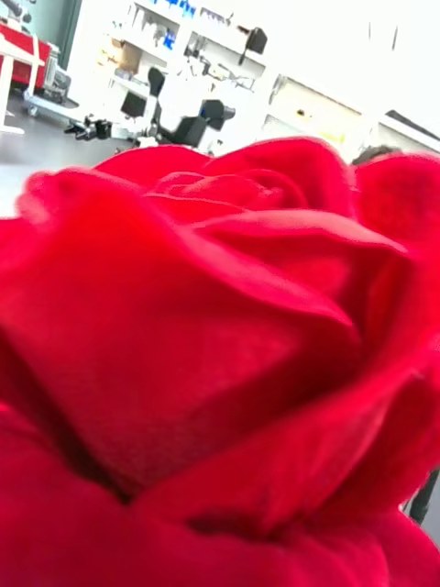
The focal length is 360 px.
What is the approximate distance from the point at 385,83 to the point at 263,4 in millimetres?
2041

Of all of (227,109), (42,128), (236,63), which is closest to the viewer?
(227,109)

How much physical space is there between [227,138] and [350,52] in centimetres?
332.4

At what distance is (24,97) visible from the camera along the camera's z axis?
5122 millimetres

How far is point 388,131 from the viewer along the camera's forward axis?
482.1 centimetres

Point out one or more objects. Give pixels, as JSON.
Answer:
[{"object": "bloom", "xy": [221, 368]}]

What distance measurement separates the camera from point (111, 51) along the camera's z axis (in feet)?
19.862

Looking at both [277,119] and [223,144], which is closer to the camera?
[223,144]

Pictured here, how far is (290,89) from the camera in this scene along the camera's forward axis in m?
5.099

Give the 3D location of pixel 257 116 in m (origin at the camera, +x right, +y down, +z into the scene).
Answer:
(0.289, -1.307, 2.641)

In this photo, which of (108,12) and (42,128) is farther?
(108,12)

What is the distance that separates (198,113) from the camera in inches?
73.96

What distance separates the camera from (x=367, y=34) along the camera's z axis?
181.77 inches

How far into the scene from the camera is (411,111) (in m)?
4.685

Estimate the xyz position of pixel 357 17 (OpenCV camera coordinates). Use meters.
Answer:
(1.781, -3.540, 4.555)

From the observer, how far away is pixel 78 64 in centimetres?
631.0

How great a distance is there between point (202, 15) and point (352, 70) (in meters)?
2.404

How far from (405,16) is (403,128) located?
1.236 m
